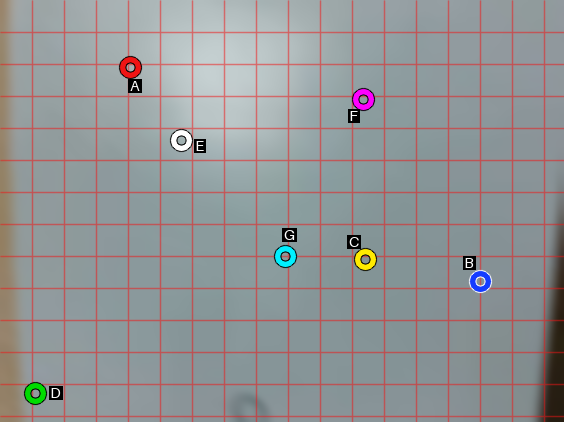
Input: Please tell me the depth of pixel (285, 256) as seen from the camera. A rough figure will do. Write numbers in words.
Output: four inches
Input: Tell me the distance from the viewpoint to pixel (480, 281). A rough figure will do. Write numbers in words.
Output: four inches
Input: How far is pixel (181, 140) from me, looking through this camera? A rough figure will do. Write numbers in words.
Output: four inches
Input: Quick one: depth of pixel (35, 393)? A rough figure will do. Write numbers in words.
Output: four inches
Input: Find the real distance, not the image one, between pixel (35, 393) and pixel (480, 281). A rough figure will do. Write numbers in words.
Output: two inches
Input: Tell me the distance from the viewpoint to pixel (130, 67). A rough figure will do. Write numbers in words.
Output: four inches
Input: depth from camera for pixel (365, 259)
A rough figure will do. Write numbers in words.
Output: four inches
